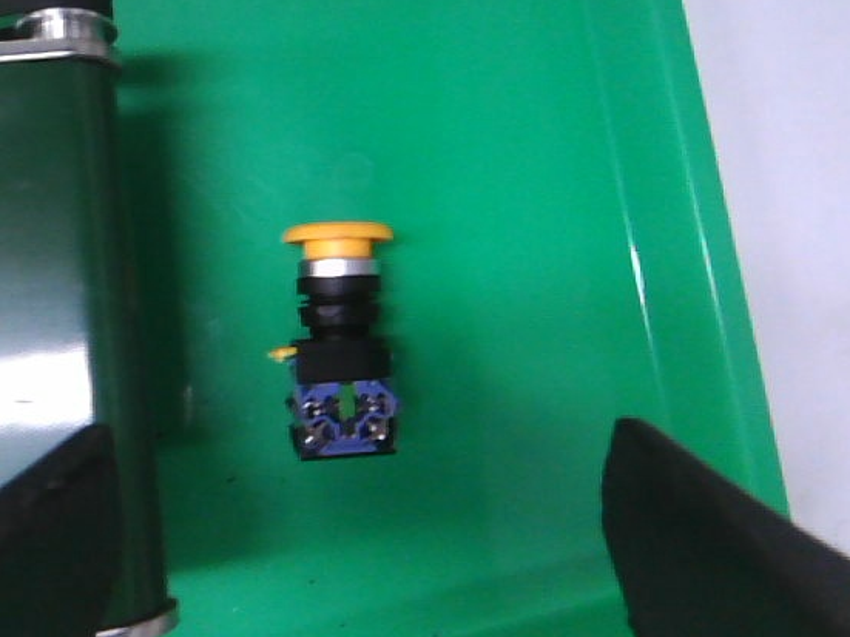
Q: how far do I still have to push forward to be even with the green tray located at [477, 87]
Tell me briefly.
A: 0.220 metres from the fingertips.
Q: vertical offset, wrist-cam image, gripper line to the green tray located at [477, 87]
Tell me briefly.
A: Offset is 0.033 metres up.
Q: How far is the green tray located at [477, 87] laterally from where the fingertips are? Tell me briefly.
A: Maybe 0.042 metres right.
